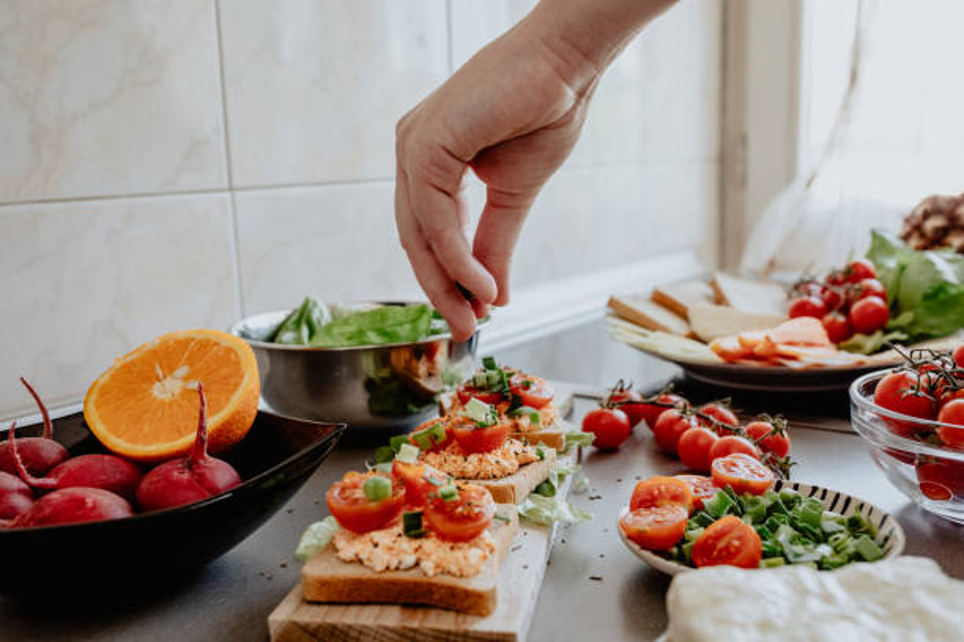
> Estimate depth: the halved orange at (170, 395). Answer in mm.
roughly 655 millimeters
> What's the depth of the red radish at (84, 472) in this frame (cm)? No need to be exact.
roughly 61 centimeters
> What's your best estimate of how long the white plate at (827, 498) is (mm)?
roughly 124 millimeters
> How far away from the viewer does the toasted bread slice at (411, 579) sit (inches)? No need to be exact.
roughly 22 inches
